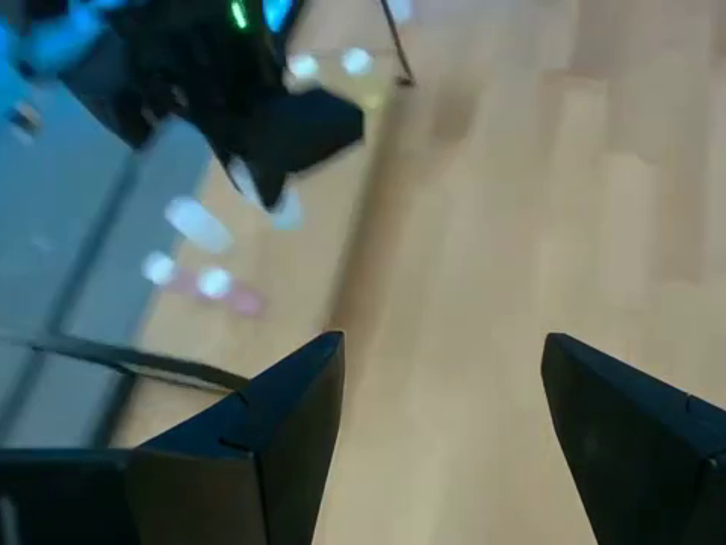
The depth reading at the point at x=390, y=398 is 448 millimeters.
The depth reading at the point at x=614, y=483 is 75 millimeters.
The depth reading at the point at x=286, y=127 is 254 millimeters.
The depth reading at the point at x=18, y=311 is 1975 millimeters.
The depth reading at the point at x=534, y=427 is 398 millimeters.
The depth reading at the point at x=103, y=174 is 2158 millimeters.
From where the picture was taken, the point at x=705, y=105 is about 466 millimeters away.
